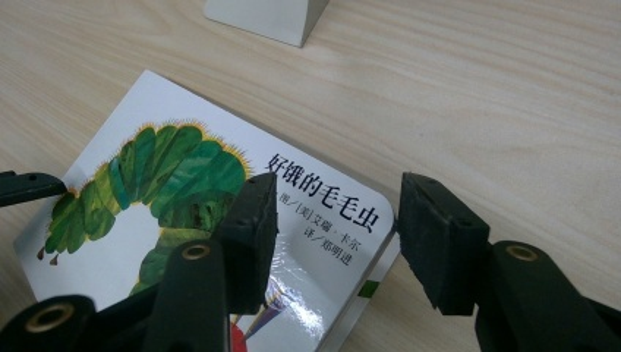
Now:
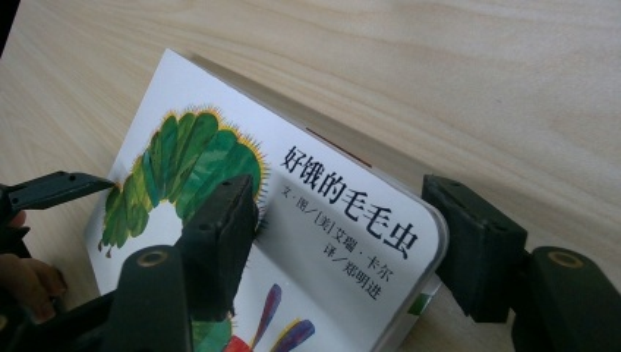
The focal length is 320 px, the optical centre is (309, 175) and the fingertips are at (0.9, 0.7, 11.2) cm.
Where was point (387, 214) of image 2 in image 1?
[355, 202]
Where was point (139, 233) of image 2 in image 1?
[101, 236]
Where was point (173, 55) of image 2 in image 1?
[153, 74]
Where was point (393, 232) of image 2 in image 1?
[360, 214]
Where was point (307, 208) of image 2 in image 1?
[289, 201]
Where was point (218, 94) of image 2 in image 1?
[203, 111]
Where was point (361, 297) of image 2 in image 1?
[335, 265]
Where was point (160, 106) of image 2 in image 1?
[135, 118]
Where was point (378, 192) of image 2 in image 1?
[349, 187]
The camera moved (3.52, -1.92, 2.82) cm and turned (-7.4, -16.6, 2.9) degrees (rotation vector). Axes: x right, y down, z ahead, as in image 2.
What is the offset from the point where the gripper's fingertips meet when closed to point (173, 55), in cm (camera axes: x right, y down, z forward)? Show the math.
In image 1: (153, 74)
Lens distortion: small
With the camera's turn undone = (153, 74) rotated by (7.4, 16.6, -2.9) degrees = (246, 44)
Shift in x = 246 − 173 = 73 px
Pixels from centre = 246 − 309 = -63 px
Depth = (focal length × move right − pixels from centre × move ahead) ÷ shift = (320 × 3.52 − (-63) × 2.82) ÷ 73 = (1126.4 − (-177.66)) ÷ 73 = 1304.06 ÷ 73 = 17.9 cm
Right of the camera = (x − centre x) × depth ÷ focal length = (173 − 309) × 17.9 ÷ 320 = -7.6 cm
Down from the camera = (y − centre y) × depth ÷ focal length = (55 − 175) × 17.9 ÷ 320 = -6.7 cm
Offset = (right, down, depth) − fingertips = (-7.6, -6.7, 17.9) − (0.9, 0.7, 11.2) = (-8.5, -7.4, 6.7) cm
Between the fingers? no
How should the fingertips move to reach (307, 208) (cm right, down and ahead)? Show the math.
In image 1: (289, 201)
Lens distortion: small
With the camera's turn undone = (289, 201) rotated by (7.4, 16.6, -2.9) degrees = (383, 158)
Shift in x = 383 − 307 = 76 px
Pixels from centre = 383 − 309 = 74 px
Depth = (focal length × move right − pixels from centre × move ahead) ÷ shift = (320 × 3.52 − 74 × 2.82) ÷ 76 = (1126.4 − 208.68) ÷ 76 = 917.72 ÷ 76 = 12.1 cm
Right of the camera = (x − centre x) × depth ÷ focal length = (307 − 309) × 12.1 ÷ 320 = -0.1 cm
Down from the camera = (y − centre y) × depth ÷ focal length = (208 − 175) × 12.1 ÷ 320 = 1.2 cm
Offset = (right, down, depth) − fingertips = (-0.1, 1.2, 12.1) − (0.9, 0.7, 11.2) = (-1.0, 0.5, 0.9) cm
Between the fingers? maybe
